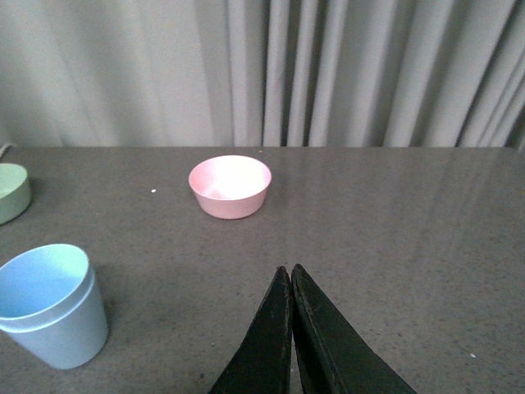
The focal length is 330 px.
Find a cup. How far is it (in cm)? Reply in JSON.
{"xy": [52, 307], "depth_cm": 24.3}
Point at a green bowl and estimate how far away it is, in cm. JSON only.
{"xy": [15, 193], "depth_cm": 46.0}
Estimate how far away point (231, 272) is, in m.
0.390
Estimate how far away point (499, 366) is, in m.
0.300
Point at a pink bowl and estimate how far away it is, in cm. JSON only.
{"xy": [228, 185], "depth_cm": 52.9}
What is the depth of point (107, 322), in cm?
33.4
